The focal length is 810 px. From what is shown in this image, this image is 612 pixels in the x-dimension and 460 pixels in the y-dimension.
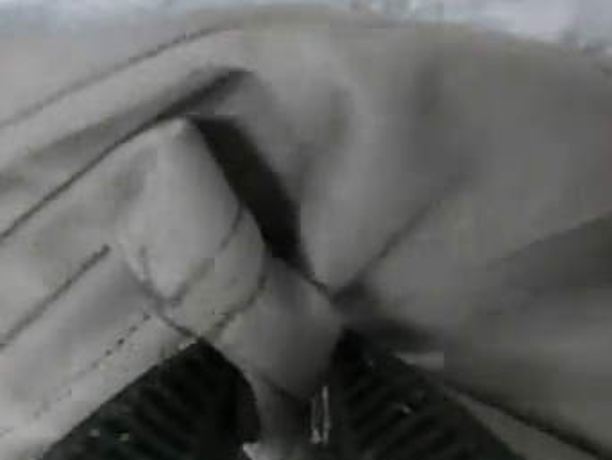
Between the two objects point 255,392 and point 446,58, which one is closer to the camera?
point 446,58

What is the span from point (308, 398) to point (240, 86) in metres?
0.060

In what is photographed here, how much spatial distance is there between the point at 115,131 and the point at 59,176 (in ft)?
0.045

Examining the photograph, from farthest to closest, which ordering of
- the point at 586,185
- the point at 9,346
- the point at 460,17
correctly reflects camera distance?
the point at 9,346 > the point at 586,185 > the point at 460,17

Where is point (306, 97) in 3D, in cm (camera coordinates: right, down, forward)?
(0.0, -2.0, 12.3)

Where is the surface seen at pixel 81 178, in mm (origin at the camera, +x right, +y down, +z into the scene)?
(-37, -9, 134)

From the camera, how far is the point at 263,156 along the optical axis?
0.130 metres

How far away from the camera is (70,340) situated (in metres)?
0.150

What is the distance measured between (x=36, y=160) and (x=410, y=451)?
0.074 metres

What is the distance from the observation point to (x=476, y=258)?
0.136 metres

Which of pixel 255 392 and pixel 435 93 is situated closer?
pixel 435 93

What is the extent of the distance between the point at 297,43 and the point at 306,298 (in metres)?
0.049

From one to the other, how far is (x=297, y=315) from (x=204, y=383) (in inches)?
0.80

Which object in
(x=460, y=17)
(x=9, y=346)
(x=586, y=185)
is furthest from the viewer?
(x=9, y=346)

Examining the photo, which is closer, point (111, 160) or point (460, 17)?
point (460, 17)

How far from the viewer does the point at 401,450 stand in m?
0.119

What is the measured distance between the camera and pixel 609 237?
13.2 centimetres

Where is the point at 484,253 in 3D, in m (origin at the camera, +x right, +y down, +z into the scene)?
(0.030, 0.004, 0.136)

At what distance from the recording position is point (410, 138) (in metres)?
0.124

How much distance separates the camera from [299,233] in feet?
0.448

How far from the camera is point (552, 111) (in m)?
0.123

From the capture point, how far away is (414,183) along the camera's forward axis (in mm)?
128
